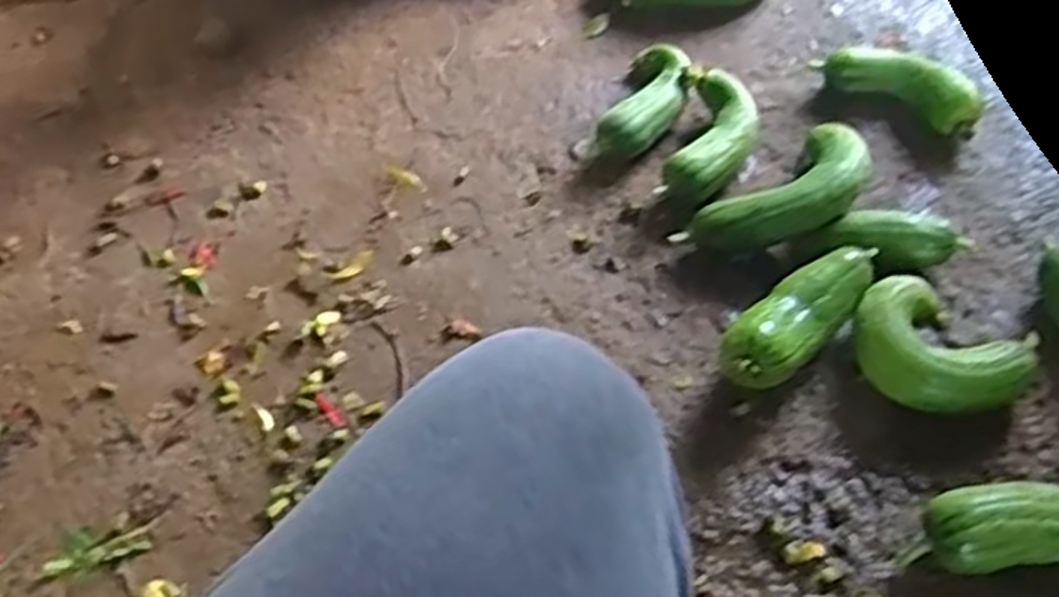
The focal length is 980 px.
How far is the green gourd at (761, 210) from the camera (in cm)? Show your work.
Endpoints: (700, 247), (858, 133)
True span ≈ 18.7 cm
Apparent span = √((858 − 700)² + (247 − 133)²) = 195 px
Distance = focal length × true span ÷ apparent span = 980 × 18.7 ÷ 195 = 94.0 cm
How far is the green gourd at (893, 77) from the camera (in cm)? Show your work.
Endpoints: (811, 62), (972, 129)
True span ≈ 18.8 cm
Apparent span = √((972 − 811)² + (129 − 62)²) = 174 px
Distance = focal length × true span ÷ apparent span = 980 × 18.8 ÷ 174 = 105.9 cm
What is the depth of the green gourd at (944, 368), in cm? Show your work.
Endpoints: (856, 307), (1022, 392)
True span ≈ 16.0 cm
Apparent span = √((1022 − 856)² + (392 − 307)²) = 186 px
Distance = focal length × true span ÷ apparent span = 980 × 16.0 ÷ 186 = 84.3 cm
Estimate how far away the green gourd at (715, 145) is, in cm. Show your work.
Endpoints: (737, 77), (687, 204)
True span ≈ 14.0 cm
Apparent span = √((737 − 687)² + (204 − 77)²) = 136 px
Distance = focal length × true span ÷ apparent span = 980 × 14.0 ÷ 136 = 100.9 cm
